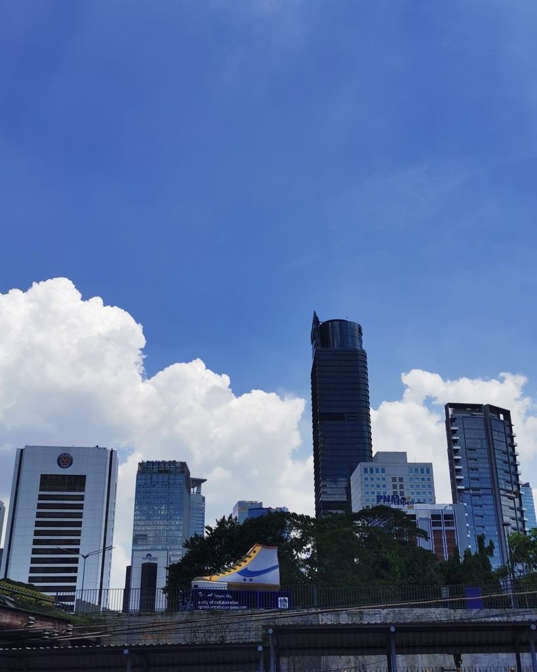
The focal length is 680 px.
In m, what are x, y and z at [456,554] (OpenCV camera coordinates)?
(21.12, 24.47, 76.69)

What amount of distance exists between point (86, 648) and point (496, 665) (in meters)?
22.1

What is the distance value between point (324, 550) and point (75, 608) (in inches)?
1421

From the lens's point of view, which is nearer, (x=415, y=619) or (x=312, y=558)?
(x=415, y=619)

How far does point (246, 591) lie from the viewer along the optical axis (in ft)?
126

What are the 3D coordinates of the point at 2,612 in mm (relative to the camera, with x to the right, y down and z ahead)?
(-10488, 10889, 26922)

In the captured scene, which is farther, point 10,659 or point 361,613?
point 361,613

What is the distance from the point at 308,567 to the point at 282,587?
26.1m

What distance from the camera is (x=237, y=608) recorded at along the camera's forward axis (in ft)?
123

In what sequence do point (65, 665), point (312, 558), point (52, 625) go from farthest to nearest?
point (312, 558)
point (52, 625)
point (65, 665)

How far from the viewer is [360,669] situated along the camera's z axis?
33.9 m

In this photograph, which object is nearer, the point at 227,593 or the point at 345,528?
the point at 227,593

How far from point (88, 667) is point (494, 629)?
15509 millimetres

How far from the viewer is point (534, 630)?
2509 cm

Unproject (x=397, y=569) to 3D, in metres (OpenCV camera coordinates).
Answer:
(13.41, 24.27, 70.94)

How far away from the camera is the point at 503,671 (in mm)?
34719

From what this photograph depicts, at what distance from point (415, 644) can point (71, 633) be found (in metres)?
16.1

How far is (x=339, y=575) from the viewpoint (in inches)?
2566

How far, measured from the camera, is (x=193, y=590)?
37.6 metres

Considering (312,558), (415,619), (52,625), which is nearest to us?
(52,625)

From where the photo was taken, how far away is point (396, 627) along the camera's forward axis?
2488 cm

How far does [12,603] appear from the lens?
29141 millimetres

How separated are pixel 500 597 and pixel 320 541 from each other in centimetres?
3264
